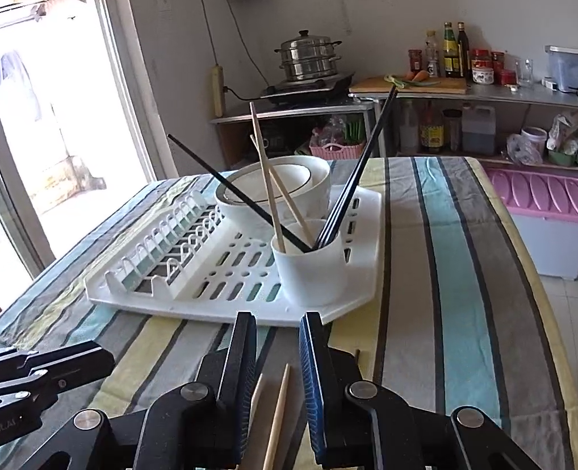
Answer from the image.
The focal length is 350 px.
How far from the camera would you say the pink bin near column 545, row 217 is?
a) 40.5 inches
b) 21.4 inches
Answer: a
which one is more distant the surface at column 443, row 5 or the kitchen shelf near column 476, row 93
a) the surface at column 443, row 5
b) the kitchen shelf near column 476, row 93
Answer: a
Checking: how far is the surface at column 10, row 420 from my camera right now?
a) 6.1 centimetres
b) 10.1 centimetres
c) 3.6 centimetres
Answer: b
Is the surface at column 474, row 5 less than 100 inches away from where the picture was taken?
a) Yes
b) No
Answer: a
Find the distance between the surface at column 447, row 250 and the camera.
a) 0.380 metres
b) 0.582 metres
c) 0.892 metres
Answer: a
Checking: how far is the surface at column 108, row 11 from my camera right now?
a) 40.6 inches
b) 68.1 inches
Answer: a
